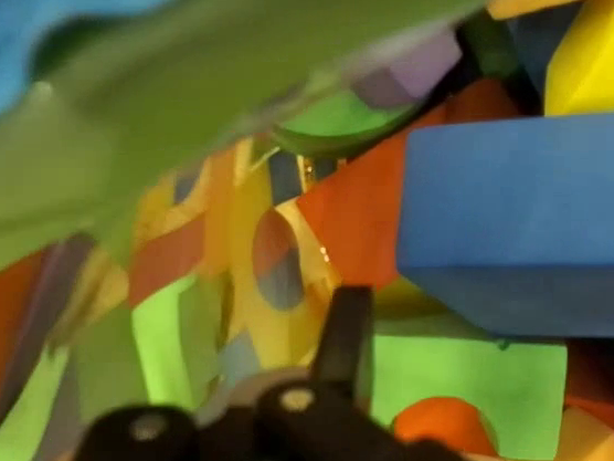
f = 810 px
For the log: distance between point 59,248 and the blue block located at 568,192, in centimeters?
Roughly 22 centimeters.
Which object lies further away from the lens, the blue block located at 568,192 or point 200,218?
Point 200,218.
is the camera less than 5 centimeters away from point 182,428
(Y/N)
N.
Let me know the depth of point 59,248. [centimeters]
Roughly 34 centimeters.
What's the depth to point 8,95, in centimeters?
Roughly 7 centimeters.
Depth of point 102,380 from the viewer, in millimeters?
Roughly 182 millimeters.
